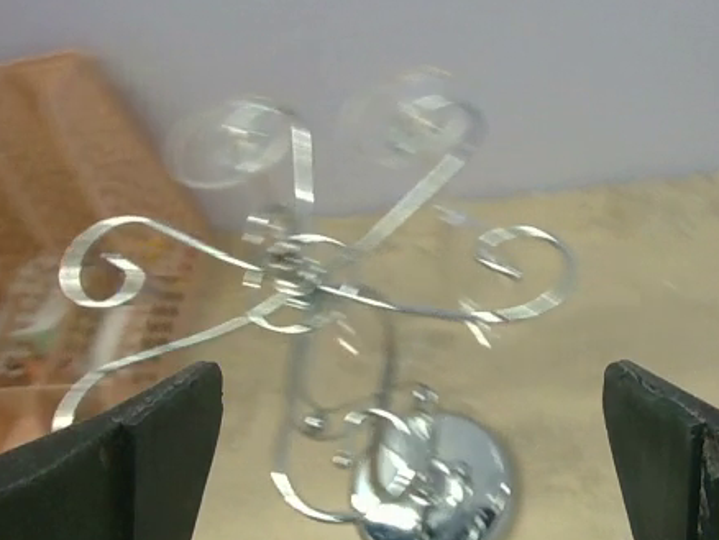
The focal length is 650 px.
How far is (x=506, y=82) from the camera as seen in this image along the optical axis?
24.82 inches

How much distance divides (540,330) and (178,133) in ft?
1.448

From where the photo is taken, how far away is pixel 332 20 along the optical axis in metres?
0.604

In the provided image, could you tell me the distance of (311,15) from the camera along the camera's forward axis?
602 mm

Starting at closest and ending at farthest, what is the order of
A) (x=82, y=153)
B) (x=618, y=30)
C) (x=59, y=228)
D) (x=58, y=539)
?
(x=58, y=539) < (x=618, y=30) < (x=82, y=153) < (x=59, y=228)

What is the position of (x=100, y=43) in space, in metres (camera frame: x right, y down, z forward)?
(-0.246, -0.216, 0.651)

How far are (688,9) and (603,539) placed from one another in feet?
1.508

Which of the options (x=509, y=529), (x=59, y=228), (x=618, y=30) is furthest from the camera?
(x=59, y=228)

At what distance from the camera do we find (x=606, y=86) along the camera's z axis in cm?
62.0

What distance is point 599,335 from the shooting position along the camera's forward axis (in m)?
0.604

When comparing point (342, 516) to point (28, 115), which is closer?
point (342, 516)

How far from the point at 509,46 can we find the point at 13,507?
1.974 ft

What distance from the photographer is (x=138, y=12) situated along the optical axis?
621mm

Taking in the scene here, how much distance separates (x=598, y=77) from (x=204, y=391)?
580 mm

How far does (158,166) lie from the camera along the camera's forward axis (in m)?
0.753

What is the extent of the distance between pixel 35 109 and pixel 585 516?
2.170ft

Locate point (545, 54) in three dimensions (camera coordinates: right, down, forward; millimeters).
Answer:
(175, -202, 603)

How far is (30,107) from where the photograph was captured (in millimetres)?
690

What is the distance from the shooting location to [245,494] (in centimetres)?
61.2

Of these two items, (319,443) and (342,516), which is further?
(319,443)

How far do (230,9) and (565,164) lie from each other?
1.230 feet

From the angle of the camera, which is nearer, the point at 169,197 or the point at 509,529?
the point at 509,529

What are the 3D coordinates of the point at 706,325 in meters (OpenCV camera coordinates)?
(0.327, 0.052, 0.577)
